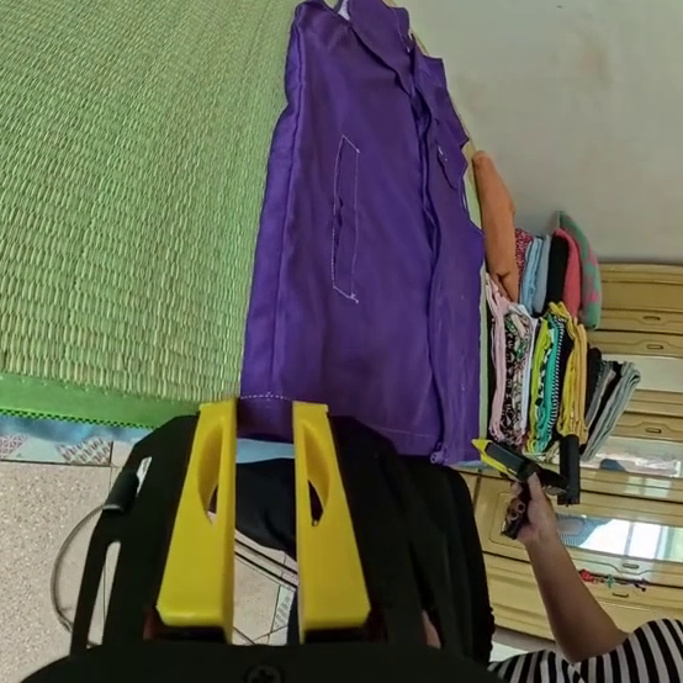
Quick one: depth of point (200, 619)?

4.6 cm

In this image, which is closer: point (98, 326) or point (152, 266)?

point (98, 326)

Which object lies further away from the lens, point (400, 271) or point (301, 307)?

point (400, 271)

Find which of point (441, 224) and point (114, 306) lies farther from the camera.

point (441, 224)

